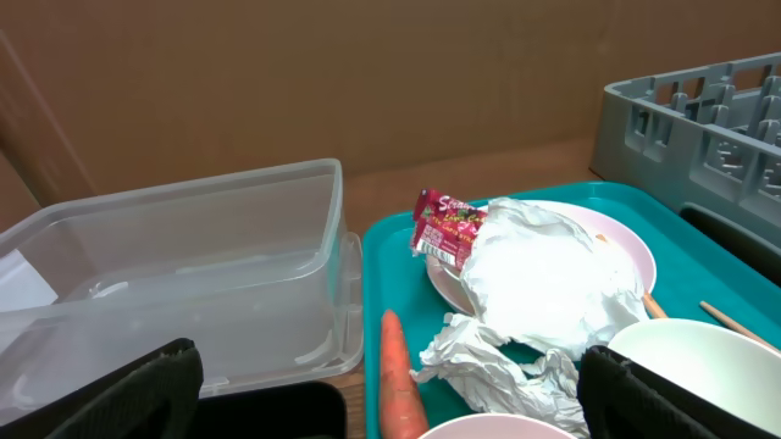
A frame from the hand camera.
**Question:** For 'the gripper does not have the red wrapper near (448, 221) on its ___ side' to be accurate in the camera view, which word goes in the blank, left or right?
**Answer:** left

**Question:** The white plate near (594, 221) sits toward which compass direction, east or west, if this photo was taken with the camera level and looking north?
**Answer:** east

